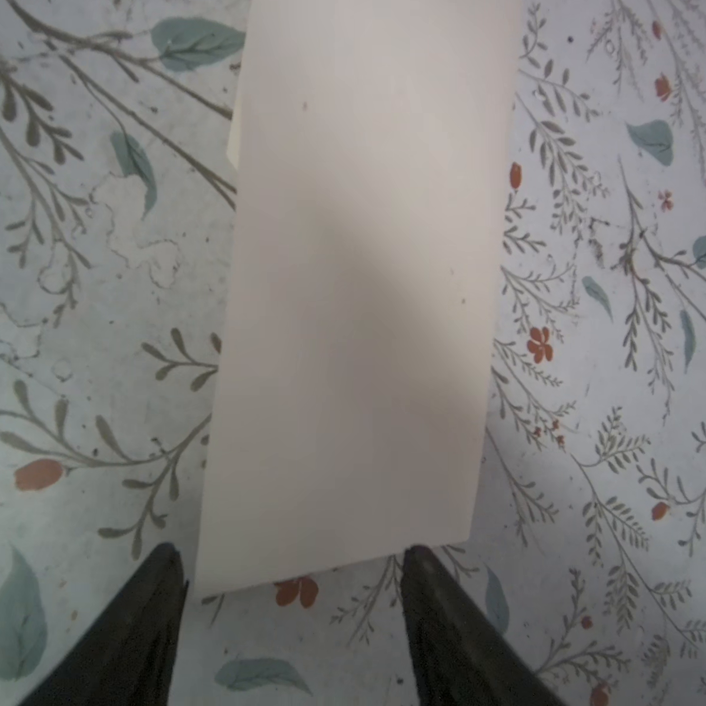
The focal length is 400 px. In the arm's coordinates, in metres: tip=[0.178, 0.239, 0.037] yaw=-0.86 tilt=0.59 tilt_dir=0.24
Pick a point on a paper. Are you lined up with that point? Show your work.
Paper: at (377, 86)
Where the gripper would land: (265, 527)
Offset right in the picture: about 0.037 m
Offset up in the picture: about 0.132 m
Picture right, in the arm's axes = (cos(yaw), sin(yaw)) = (cos(-0.86), sin(-0.86)) = (0.652, -0.758)
Picture up, in the arm's axes = (-sin(yaw), cos(yaw)) = (0.758, 0.652)
Move = offset right * picture right + offset up * picture up = 0.037 * (0.652, -0.758) + 0.132 * (0.758, 0.652) = (0.124, 0.058) m
Goal = tip + move = (0.178, 0.239) + (0.124, 0.058) = (0.302, 0.297) m
Distance to move = sqrt(0.124^2 + 0.058^2) = 0.137 m
Lined up (within 0.02 m)? 0.137 >= 0.02, so no
